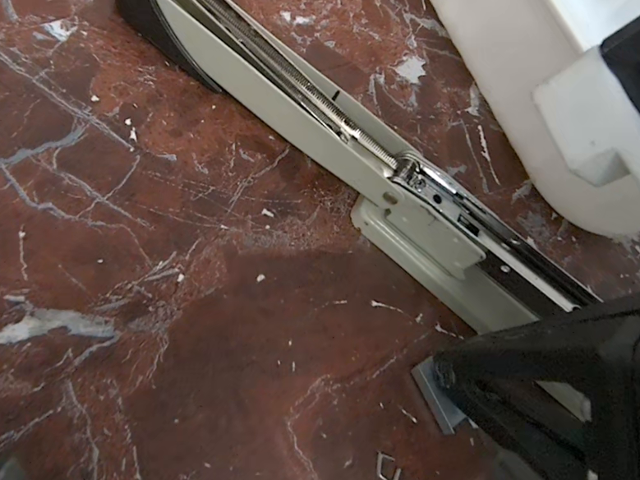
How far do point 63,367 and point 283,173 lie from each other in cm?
11.0

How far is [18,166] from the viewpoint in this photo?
0.601 feet

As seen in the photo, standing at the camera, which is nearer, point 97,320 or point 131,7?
point 97,320

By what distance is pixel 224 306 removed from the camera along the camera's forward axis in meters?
0.201

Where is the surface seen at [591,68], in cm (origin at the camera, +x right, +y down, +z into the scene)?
(6.7, -4.1, 14.5)

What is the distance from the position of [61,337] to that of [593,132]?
0.537 feet

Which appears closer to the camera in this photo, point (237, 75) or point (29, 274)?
point (29, 274)

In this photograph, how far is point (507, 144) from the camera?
299 mm

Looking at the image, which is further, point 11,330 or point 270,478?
point 270,478

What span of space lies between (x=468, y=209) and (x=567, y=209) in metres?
0.079

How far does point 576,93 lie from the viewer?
14.9 centimetres

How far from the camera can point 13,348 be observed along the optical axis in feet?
0.545

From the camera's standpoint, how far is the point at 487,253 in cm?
22.7

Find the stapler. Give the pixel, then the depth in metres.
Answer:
[320, 97], 0.220 metres

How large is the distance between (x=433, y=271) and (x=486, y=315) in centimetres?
2.7

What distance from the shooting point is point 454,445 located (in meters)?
0.225

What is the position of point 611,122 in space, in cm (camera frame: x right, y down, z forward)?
(7.1, -2.8, 14.5)

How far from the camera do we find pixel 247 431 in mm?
192
